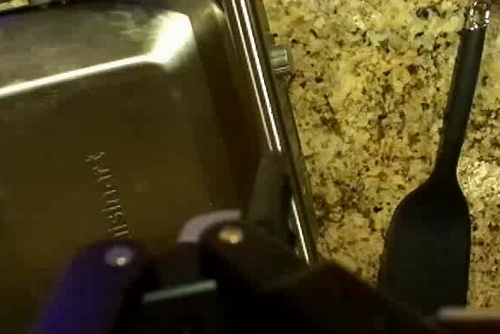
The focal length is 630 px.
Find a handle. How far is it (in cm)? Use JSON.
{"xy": [471, 47], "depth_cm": 62.5}
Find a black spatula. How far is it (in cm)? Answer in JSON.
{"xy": [425, 255], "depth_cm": 64.4}
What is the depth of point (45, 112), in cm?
41.0
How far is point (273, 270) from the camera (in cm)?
10.3
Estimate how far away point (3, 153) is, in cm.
40.8
